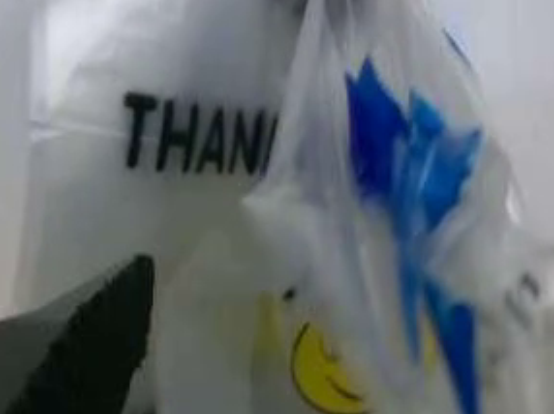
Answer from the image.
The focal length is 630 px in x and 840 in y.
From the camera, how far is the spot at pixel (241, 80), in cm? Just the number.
37.7
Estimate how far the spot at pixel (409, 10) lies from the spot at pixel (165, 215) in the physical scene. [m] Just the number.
0.172
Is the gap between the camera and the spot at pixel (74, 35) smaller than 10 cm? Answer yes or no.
No
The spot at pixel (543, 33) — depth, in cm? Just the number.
47.6
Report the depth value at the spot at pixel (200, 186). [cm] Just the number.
37.6
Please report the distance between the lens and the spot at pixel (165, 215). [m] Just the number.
0.364
